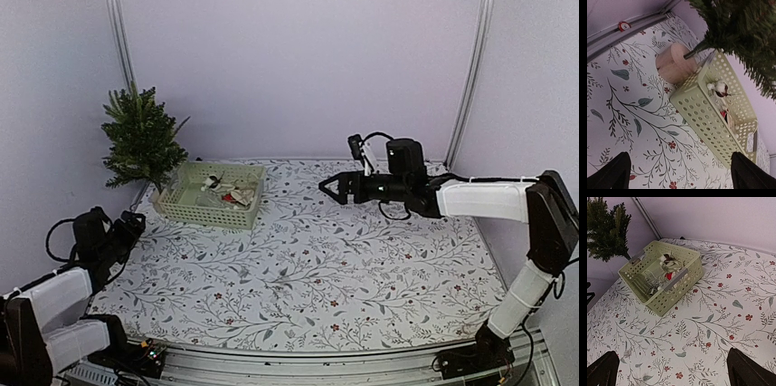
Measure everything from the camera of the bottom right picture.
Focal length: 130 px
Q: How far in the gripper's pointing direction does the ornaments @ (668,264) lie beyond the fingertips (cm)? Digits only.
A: 43.3
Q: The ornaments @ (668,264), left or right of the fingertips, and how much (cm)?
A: left by 0.4
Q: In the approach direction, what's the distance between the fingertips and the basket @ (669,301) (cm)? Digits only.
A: 26.1
